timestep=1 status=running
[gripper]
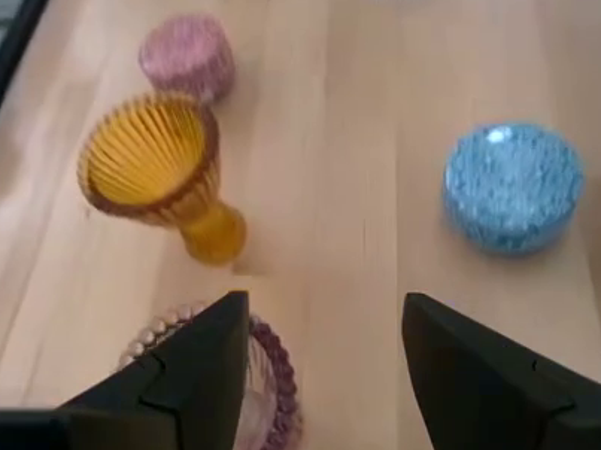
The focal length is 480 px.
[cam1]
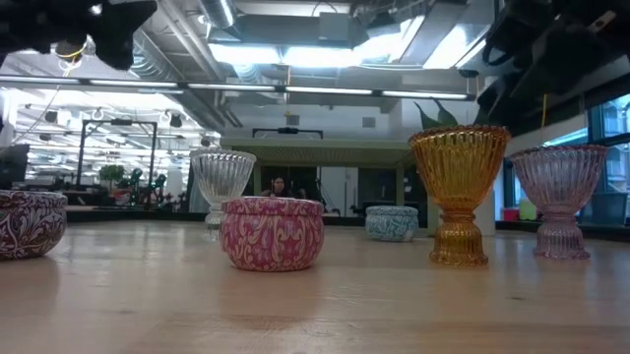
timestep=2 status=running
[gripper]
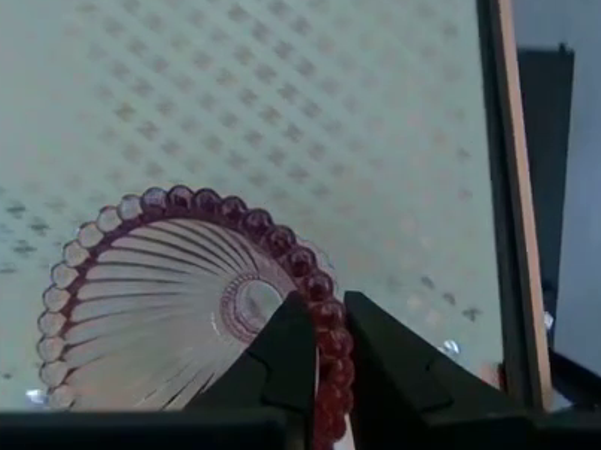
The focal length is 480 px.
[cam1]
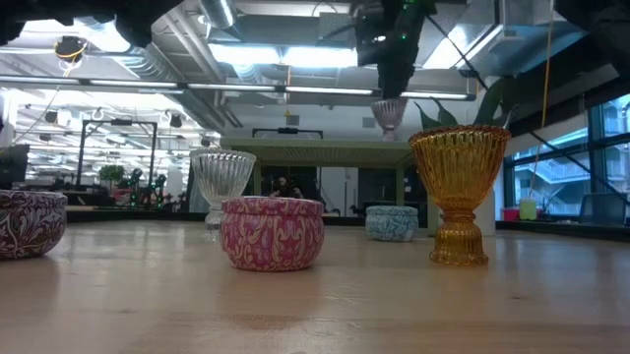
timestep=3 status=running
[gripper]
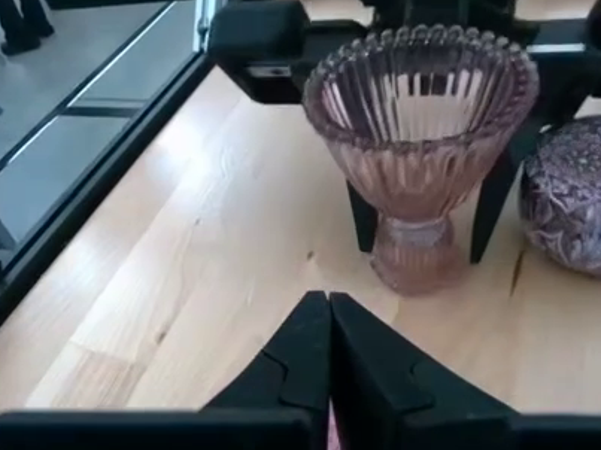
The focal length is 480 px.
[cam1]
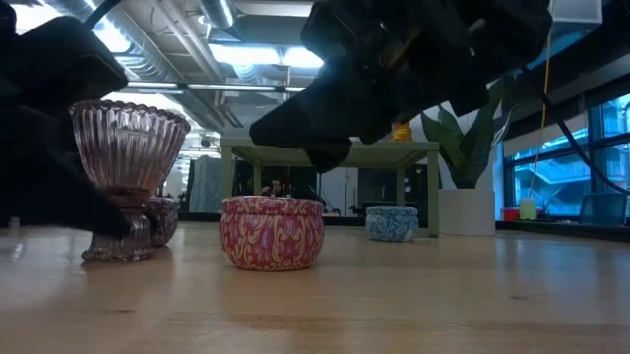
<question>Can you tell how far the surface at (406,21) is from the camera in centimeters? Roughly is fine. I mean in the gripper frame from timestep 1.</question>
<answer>35 centimetres</answer>
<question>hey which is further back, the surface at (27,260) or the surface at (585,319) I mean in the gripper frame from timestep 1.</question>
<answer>The surface at (27,260)</answer>
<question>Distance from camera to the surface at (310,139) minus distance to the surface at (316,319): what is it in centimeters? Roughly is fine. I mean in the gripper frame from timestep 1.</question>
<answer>6 centimetres</answer>
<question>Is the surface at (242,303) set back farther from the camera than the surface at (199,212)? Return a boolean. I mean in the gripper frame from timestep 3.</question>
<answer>False</answer>
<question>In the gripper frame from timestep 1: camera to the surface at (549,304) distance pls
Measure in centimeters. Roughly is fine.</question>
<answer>24 centimetres</answer>
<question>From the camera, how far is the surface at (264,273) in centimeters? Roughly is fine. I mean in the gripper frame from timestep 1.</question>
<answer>28 centimetres</answer>
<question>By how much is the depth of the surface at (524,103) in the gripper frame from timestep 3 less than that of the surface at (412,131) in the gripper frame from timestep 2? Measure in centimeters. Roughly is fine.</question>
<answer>7 centimetres</answer>
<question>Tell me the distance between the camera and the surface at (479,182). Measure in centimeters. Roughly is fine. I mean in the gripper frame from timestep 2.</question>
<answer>20 centimetres</answer>
